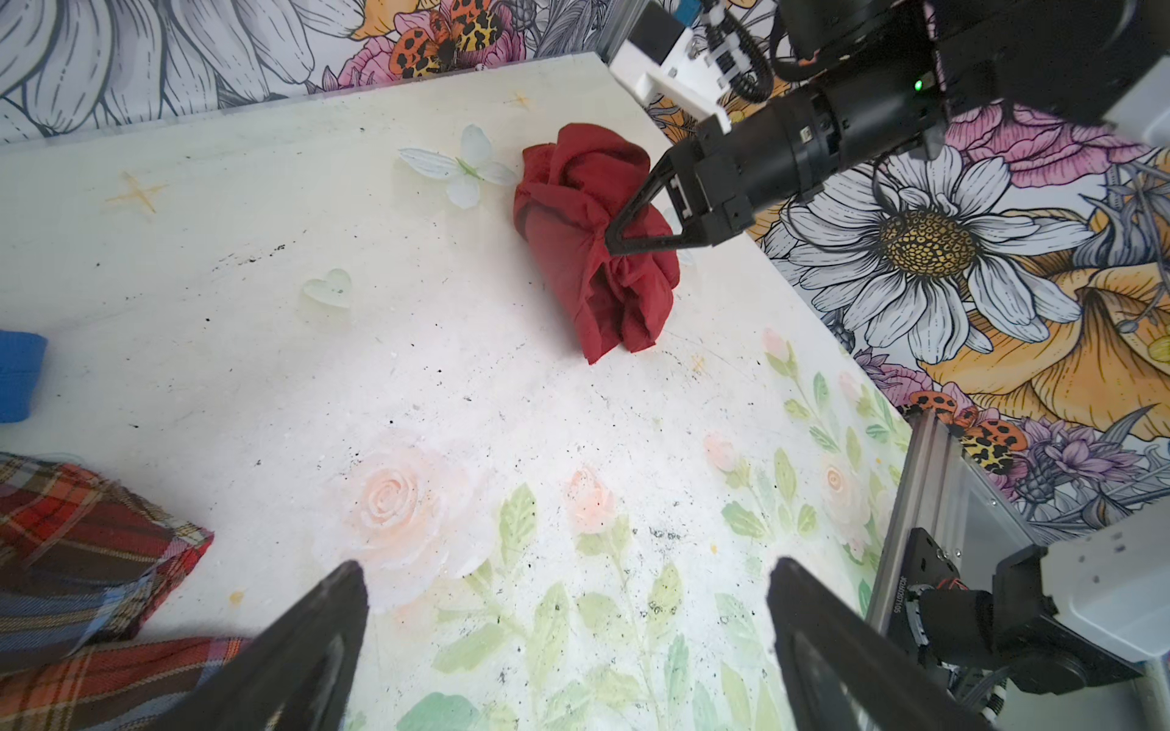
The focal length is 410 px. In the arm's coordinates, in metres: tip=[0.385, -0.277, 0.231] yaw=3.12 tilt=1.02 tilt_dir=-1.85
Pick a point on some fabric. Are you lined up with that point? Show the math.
Fabric: at (95, 554)
Spot straight below the gripper: (438, 594)
Gap right in the image ≈ -0.159 m
Gap up in the image ≈ 0.015 m
Image right, in the arm's axes = (cos(yaw), sin(yaw)) = (cos(3.12), sin(3.12)) = (-1.000, 0.022)
Image up, in the arm's axes = (-sin(yaw), cos(yaw)) = (-0.022, -1.000)
Move = gap right * image right + gap up * image up = -0.159 * (-1.000, 0.022) + 0.015 * (-0.022, -1.000) = (0.159, -0.018) m
New position = tip + move = (0.385, -0.277) + (0.159, -0.018) = (0.544, -0.295) m
Distance to move = sqrt(0.159^2 + (-0.018)^2) = 0.160 m
Lined up (within 0.02 m)? 0.160 >= 0.02, so no
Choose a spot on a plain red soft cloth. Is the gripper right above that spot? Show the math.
Plain red soft cloth: at (582, 173)
Spot straight below the gripper: (438, 594)
Gap right in the image ≈ 0.070 m
Gap up in the image ≈ 0.313 m
Image right, in the arm's axes = (cos(yaw), sin(yaw)) = (cos(3.12), sin(3.12)) = (-1.000, 0.022)
Image up, in the arm's axes = (-sin(yaw), cos(yaw)) = (-0.022, -1.000)
Move = gap right * image right + gap up * image up = 0.070 * (-1.000, 0.022) + 0.313 * (-0.022, -1.000) = (-0.077, -0.311) m
New position = tip + move = (0.385, -0.277) + (-0.077, -0.311) = (0.308, -0.588) m
Distance to move = sqrt((-0.077)^2 + (-0.311)^2) = 0.320 m
Lined up (within 0.02 m)? 0.320 >= 0.02, so no
